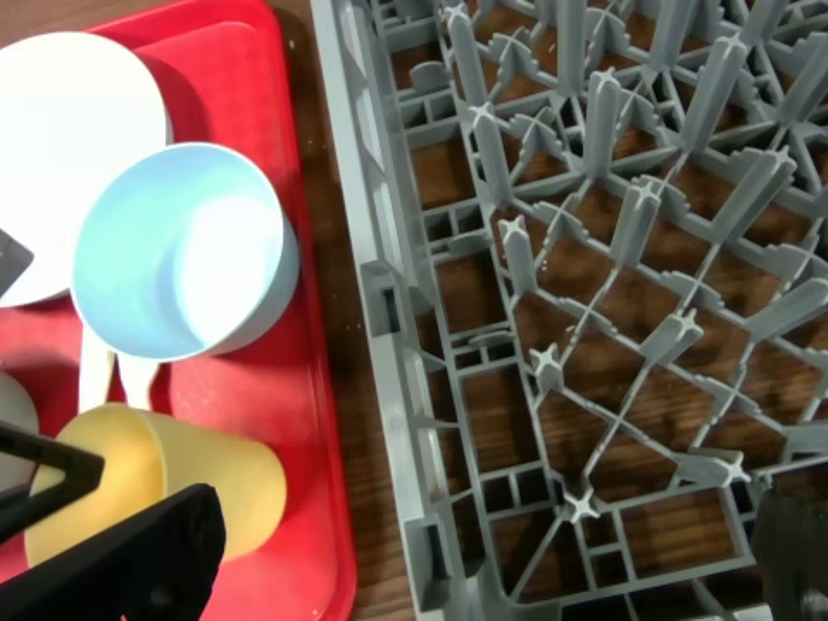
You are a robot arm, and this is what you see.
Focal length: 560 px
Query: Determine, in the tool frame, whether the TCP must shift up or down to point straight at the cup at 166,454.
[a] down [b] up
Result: a
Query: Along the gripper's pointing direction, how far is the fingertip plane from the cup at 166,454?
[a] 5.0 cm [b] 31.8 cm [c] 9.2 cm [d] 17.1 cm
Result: c
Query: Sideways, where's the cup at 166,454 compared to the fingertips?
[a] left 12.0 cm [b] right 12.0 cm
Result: a
